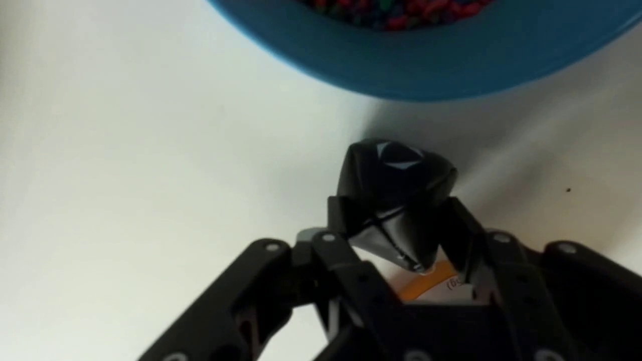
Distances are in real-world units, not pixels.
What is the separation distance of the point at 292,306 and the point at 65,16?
162 mm

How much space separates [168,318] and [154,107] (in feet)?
0.45

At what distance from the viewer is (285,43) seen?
0.11 meters

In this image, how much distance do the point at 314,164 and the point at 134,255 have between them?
0.397ft

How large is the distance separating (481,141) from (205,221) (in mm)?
153

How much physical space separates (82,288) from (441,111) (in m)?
0.23

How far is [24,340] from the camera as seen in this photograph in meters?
0.24

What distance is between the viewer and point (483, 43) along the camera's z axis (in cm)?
13.1

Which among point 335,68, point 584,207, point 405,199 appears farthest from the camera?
point 584,207

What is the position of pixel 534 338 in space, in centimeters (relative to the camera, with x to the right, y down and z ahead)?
(4.2, 3.1, 7.3)

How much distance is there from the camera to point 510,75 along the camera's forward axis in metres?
0.12

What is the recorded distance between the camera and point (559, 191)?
198 mm

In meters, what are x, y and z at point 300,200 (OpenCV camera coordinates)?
(-0.013, 0.010, 0.200)

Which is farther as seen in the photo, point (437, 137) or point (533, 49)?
point (437, 137)

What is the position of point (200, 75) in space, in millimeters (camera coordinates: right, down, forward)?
(-59, -50, 175)

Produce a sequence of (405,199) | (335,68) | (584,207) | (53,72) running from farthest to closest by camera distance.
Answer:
(584,207)
(53,72)
(405,199)
(335,68)

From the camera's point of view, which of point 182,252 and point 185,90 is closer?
point 185,90

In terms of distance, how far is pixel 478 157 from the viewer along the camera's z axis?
0.19 metres

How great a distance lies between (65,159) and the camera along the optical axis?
0.19 meters

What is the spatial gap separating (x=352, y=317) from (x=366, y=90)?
67mm

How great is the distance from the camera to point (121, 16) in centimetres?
16.5

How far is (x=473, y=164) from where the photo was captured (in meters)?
0.19
